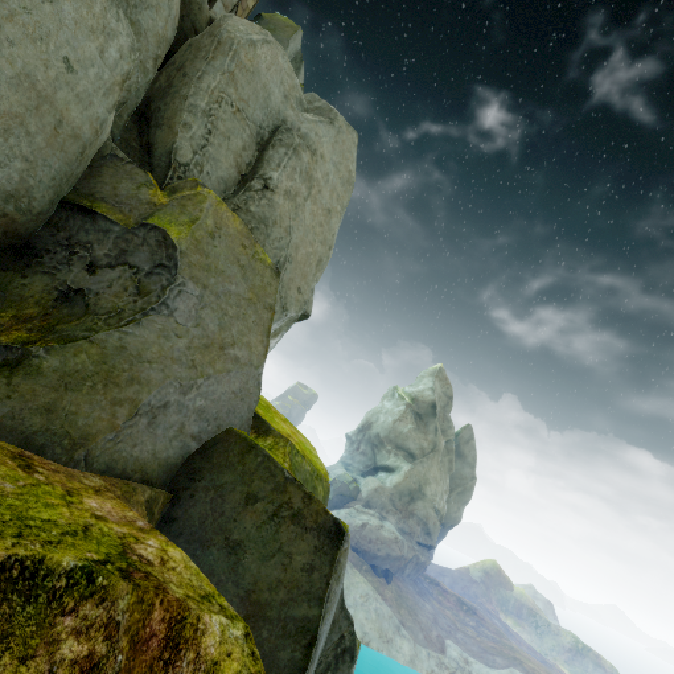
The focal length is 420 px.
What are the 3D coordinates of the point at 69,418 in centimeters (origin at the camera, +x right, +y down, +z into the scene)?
(-427, 131, 647)

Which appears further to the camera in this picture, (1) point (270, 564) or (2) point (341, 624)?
(2) point (341, 624)

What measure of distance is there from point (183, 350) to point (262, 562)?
4.34 m

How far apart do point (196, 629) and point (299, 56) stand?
27.4 m

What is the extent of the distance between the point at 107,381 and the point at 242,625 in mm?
4641

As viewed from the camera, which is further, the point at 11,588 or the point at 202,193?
the point at 202,193

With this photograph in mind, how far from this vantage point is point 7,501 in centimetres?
408

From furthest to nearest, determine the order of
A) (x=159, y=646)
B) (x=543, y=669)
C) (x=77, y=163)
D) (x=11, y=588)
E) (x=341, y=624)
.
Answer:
(x=543, y=669)
(x=341, y=624)
(x=77, y=163)
(x=159, y=646)
(x=11, y=588)

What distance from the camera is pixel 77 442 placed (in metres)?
6.39

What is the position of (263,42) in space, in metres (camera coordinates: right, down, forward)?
(-2.34, -9.13, 13.91)

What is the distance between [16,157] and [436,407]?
56883 millimetres

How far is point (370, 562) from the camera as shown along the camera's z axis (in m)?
43.1

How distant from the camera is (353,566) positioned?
41.9 metres

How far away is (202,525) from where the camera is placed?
7.53 m

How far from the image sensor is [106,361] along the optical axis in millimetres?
7288

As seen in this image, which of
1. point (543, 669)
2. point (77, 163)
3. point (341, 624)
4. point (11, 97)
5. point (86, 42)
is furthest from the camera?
point (543, 669)

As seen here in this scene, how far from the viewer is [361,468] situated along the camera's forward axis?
57.3m

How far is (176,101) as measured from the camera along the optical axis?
12.7 m

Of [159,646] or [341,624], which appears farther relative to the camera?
[341,624]

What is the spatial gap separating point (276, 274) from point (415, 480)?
155 ft

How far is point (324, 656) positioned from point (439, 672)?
35904 mm

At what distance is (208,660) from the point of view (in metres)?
3.86

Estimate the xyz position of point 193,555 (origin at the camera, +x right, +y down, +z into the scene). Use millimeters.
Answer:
(-2572, 3927, 7170)
